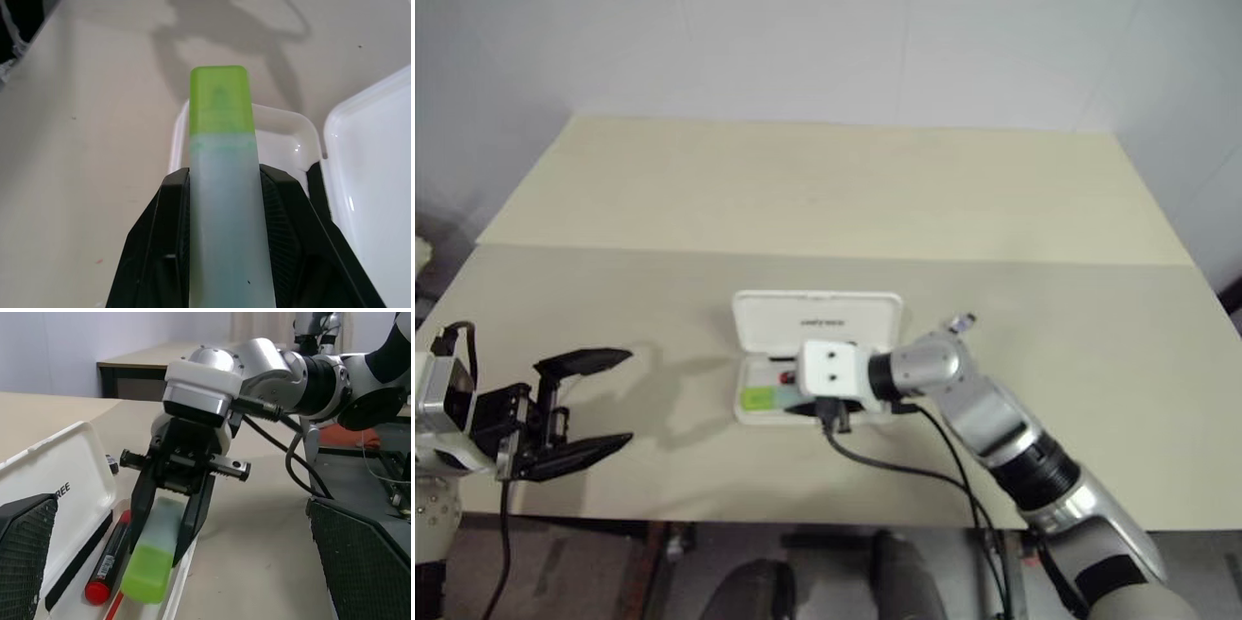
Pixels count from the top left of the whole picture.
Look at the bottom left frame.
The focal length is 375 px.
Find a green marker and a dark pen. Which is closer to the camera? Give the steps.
Green marker: pixel (150, 562), depth ≈ 24.6 cm
Dark pen: pixel (78, 560), depth ≈ 29.0 cm
Comparison: 24.6 < 29.0
Answer: green marker
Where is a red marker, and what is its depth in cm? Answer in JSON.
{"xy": [109, 557], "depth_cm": 28.4}
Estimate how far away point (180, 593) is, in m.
0.256
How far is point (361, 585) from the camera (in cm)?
7.7
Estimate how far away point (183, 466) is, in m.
0.277
